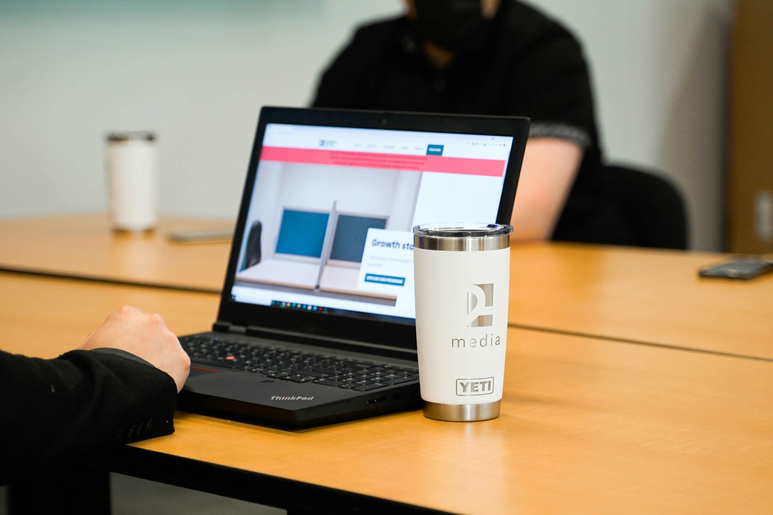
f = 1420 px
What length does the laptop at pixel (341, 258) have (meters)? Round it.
Approx. 0.4 meters.
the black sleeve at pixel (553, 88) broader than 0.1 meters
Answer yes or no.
Yes.
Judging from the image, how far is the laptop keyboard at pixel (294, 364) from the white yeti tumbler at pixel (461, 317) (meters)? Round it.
Approx. 0.2 meters.
